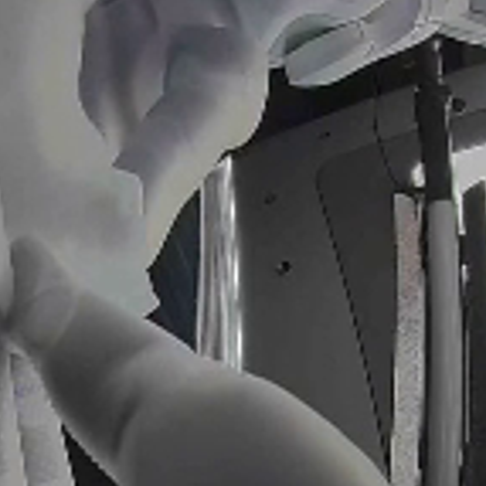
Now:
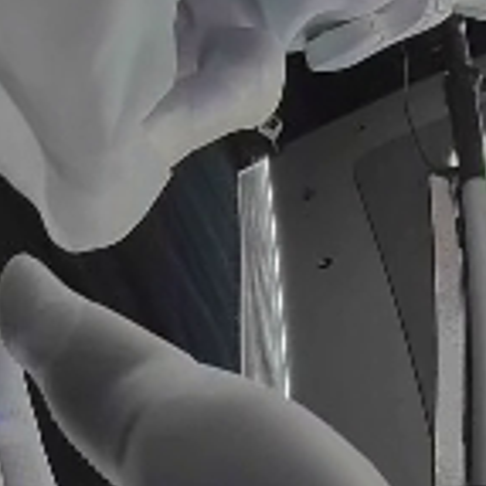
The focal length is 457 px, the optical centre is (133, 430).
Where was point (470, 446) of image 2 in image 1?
[426, 473]
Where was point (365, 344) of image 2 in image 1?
[320, 353]
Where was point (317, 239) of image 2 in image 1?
[277, 244]
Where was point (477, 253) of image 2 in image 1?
[440, 276]
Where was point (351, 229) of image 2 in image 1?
[312, 236]
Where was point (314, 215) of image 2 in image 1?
[275, 220]
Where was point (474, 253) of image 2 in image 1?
[436, 275]
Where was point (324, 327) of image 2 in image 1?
[280, 333]
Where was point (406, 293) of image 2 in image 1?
[363, 304]
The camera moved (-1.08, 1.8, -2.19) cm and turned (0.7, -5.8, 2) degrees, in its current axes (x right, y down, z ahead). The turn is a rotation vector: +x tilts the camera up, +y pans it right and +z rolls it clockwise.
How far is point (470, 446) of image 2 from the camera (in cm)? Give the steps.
Same point in image 1: (426, 473)
Lens distortion: too large to triangulate
Depth ≈ 44.7 cm
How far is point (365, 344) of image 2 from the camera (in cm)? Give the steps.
Same point in image 1: (320, 353)
Lens distortion: too large to triangulate
Depth ≈ 163.0 cm
